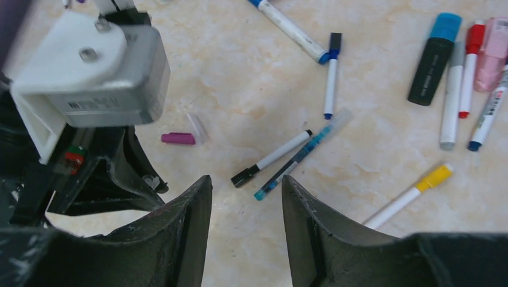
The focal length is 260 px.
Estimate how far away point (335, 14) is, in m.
0.320
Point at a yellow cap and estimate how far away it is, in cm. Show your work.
Pixel: (440, 174)
Opposite edges: (418, 189), (452, 166)
Span in the image = sqrt((452 - 418)^2 + (189 - 166)^2) = 41 px
True span ≈ 4.0 cm
Depth = focal length * true span / span in the image = 260 * 4.0 / 41 = 25.4 cm
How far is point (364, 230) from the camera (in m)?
0.075
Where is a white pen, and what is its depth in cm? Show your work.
Pixel: (452, 98)
Opposite edges: (446, 150), (459, 41)
Span in the image = sqrt((459 - 446)^2 + (150 - 41)^2) = 110 px
True span ≈ 12.2 cm
Depth = focal length * true span / span in the image = 260 * 12.2 / 110 = 28.8 cm
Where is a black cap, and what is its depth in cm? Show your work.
Pixel: (244, 176)
Opposite edges: (234, 183), (258, 168)
Span in the image = sqrt((258 - 234)^2 + (183 - 168)^2) = 28 px
True span ≈ 3.2 cm
Depth = focal length * true span / span in the image = 260 * 3.2 / 28 = 29.7 cm
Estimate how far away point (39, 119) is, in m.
0.101
